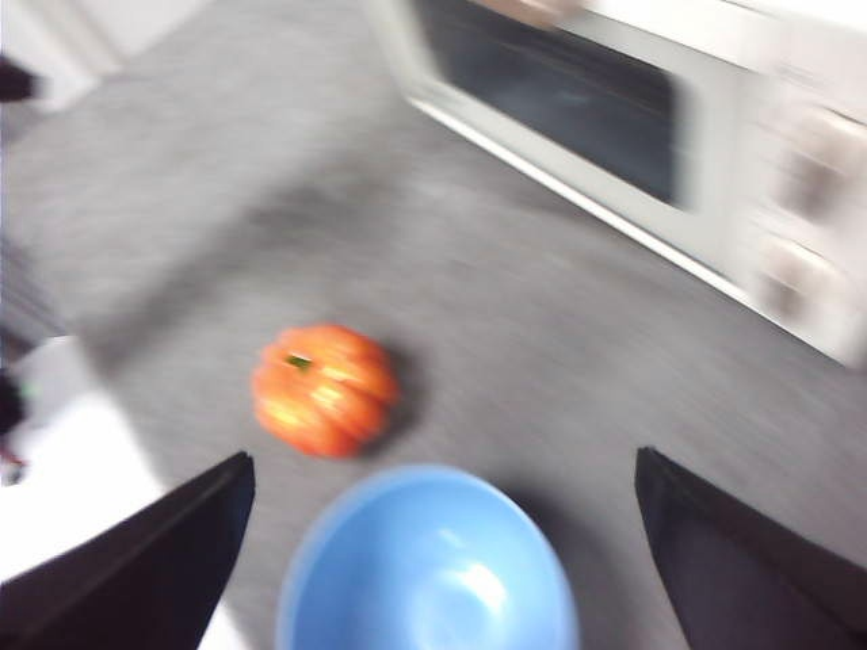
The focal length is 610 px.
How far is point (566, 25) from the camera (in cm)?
28.9
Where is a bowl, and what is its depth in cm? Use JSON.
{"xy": [427, 569], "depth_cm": 33.8}
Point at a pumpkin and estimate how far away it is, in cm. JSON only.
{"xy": [325, 387], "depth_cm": 36.4}
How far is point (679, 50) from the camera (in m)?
0.25
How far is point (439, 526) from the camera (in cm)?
33.6
